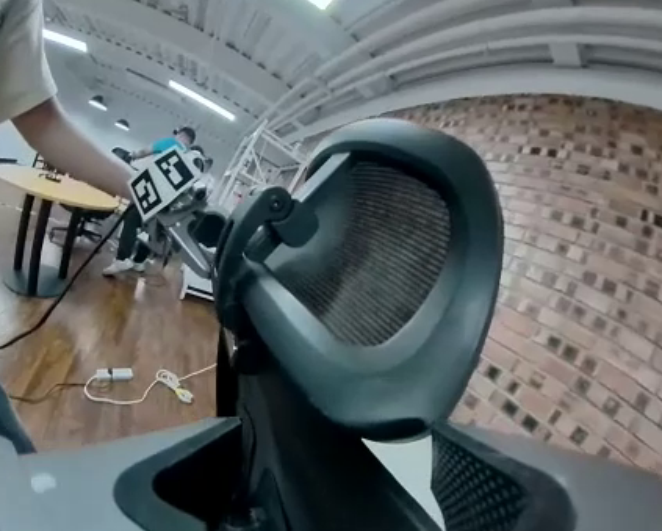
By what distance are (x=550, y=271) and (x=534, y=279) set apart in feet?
0.191

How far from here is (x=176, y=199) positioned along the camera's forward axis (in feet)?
1.024

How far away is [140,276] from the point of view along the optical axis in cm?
213.6

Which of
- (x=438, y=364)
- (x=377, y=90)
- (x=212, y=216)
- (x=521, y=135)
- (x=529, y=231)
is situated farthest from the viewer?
(x=377, y=90)

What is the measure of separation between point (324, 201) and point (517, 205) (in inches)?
36.45

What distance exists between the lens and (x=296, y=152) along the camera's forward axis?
243.2 cm

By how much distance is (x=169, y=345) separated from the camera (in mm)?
1453

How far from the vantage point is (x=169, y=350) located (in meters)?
1.404

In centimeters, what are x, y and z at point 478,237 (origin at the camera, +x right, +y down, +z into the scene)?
(8.3, -1.8, 12.2)

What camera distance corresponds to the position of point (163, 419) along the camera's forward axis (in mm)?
887

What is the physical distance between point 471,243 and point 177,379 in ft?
5.343

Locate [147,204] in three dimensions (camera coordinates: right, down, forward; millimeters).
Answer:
(-259, -96, 293)

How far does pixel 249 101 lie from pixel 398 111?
11.084 ft

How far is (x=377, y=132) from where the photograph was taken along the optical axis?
17.4cm

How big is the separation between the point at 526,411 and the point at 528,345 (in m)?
0.201

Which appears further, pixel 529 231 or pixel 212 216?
pixel 529 231

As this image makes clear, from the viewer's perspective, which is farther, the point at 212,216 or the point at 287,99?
the point at 287,99

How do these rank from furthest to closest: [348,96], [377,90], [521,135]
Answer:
1. [348,96]
2. [377,90]
3. [521,135]

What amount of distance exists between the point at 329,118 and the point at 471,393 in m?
2.925

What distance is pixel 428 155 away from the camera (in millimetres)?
142

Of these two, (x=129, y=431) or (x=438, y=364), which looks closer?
(x=438, y=364)

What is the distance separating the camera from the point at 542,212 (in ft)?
2.242

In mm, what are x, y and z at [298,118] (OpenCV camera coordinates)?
(-442, -2009, 3037)
